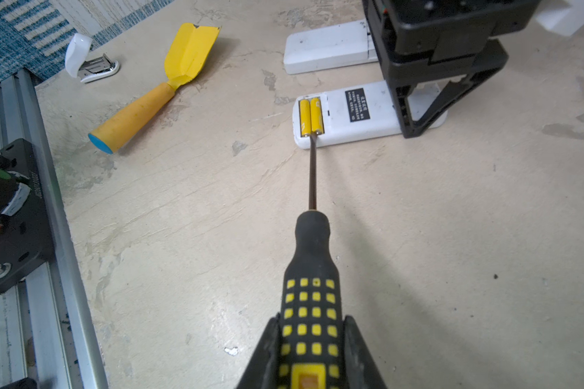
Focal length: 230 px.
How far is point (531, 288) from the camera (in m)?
0.143
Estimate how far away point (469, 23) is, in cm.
10.9
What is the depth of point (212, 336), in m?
0.164
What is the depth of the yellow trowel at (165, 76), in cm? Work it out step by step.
True size ~ 19.9 cm
Edges: (103, 151), (208, 27)
Size in pixels = sqrt((208 - 103)**2 + (151 - 27)**2) = 162 px
Depth = focal length * true size / size in pixels = 230 * 19.9 / 162 = 28.3 cm
